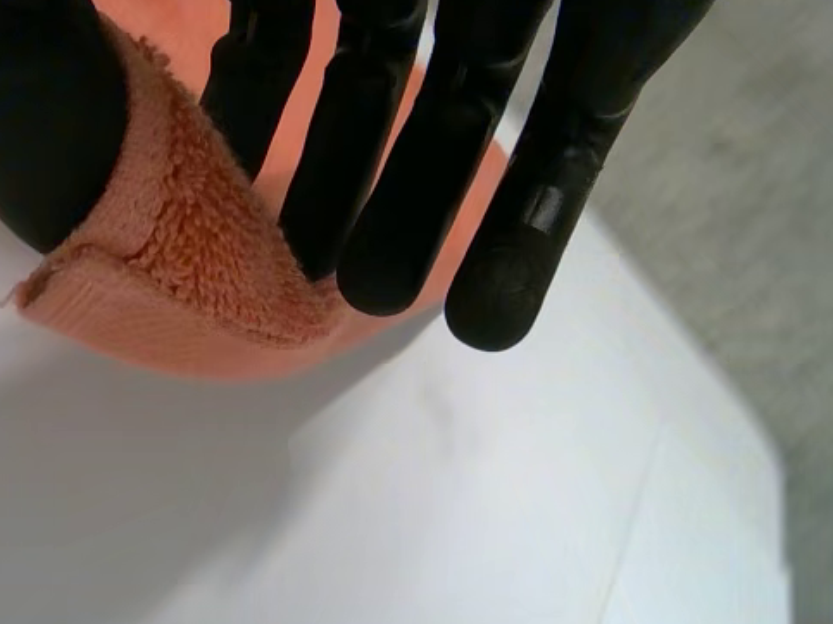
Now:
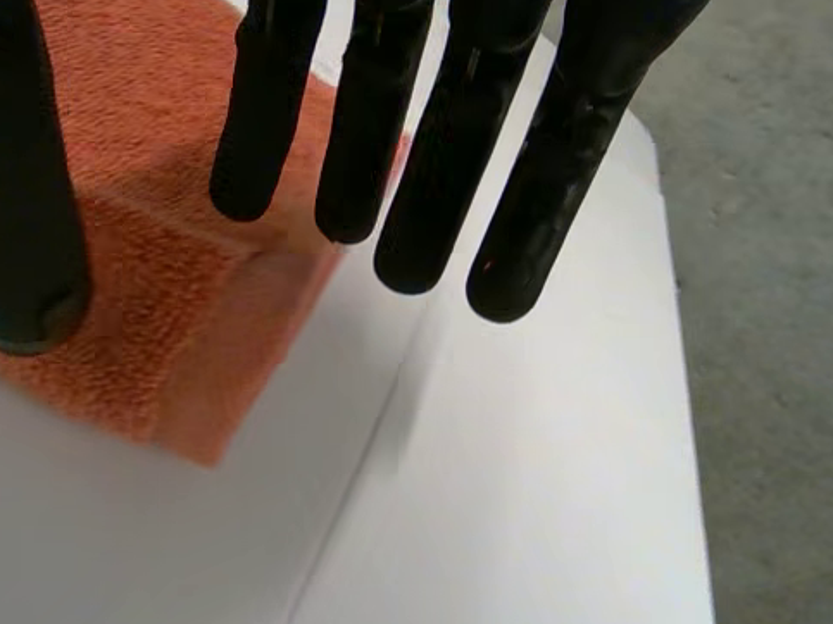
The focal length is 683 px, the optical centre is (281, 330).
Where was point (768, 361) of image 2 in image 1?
out of view
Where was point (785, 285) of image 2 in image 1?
out of view
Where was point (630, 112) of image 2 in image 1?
[758, 433]
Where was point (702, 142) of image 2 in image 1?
out of view
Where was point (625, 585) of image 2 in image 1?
out of view
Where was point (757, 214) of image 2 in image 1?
out of view
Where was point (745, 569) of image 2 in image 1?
out of view
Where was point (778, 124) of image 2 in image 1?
out of view
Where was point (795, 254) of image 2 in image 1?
out of view
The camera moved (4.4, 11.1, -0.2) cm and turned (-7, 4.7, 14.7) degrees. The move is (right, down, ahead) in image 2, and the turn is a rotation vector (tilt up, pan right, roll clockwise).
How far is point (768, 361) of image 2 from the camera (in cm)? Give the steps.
In image 1: out of view, so can't triangulate
Estimated depth ≈ 67.4 cm
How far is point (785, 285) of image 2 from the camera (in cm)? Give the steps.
In image 1: out of view, so can't triangulate
Estimated depth ≈ 63.1 cm
